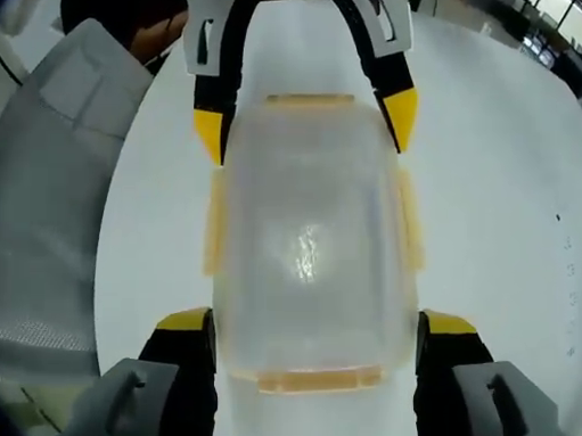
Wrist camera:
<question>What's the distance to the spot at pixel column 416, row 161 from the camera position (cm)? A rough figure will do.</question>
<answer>Roughly 21 centimetres.</answer>
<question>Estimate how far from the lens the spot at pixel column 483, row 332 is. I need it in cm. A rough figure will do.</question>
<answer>The spot at pixel column 483, row 332 sits about 15 centimetres away.</answer>
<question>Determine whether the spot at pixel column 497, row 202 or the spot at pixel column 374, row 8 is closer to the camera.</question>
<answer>The spot at pixel column 374, row 8 is the nearer one.</answer>
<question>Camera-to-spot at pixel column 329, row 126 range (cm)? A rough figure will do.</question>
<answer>About 17 centimetres from the camera.</answer>
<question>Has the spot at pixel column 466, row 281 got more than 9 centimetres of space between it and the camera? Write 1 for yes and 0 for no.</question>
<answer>1</answer>
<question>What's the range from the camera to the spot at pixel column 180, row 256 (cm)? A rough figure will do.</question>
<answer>Roughly 20 centimetres.</answer>
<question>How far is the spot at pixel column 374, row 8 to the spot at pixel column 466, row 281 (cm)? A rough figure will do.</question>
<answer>The distance is about 22 centimetres.</answer>
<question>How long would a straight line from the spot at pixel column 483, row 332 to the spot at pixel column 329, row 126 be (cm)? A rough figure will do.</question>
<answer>My estimate is 24 centimetres.</answer>
